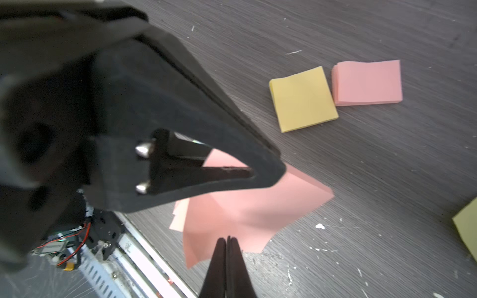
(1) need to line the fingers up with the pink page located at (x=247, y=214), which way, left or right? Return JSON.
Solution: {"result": "right"}
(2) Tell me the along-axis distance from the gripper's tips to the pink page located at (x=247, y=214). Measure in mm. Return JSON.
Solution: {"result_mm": 20}
